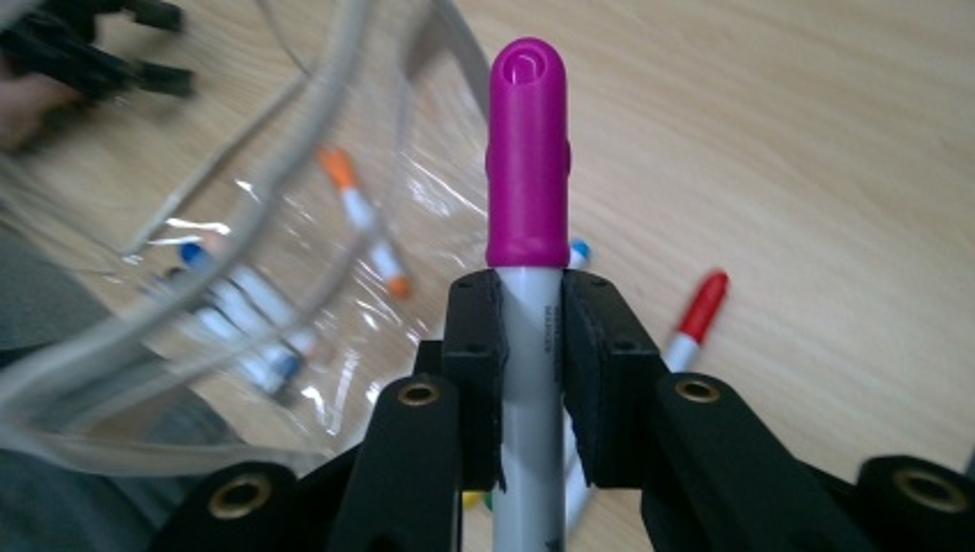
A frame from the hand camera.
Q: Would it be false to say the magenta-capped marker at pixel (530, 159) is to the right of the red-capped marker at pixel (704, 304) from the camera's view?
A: Yes.
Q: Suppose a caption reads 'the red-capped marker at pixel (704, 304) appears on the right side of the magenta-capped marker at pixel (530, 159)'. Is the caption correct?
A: Yes.
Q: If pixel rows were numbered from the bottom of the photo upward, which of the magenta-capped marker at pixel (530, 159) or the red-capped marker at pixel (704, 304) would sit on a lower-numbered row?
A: The red-capped marker.
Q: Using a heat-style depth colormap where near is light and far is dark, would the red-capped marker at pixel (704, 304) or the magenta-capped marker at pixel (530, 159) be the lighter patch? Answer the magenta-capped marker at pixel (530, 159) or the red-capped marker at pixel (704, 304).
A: The magenta-capped marker.
